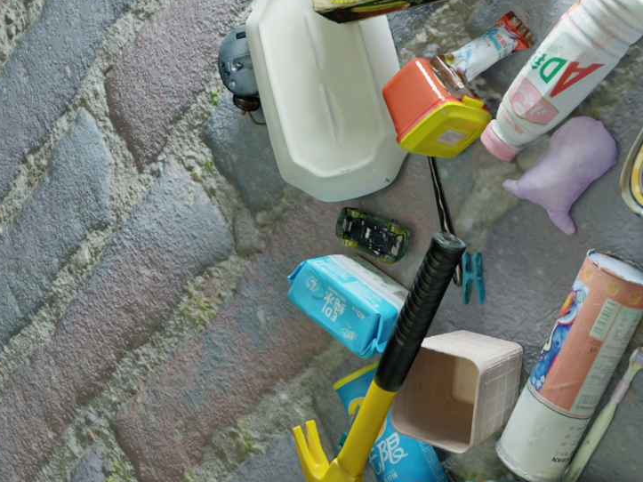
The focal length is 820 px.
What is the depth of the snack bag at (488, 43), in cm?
79.5
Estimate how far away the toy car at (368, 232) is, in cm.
88.7
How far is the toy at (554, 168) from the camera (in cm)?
77.0
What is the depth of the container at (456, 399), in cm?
79.4
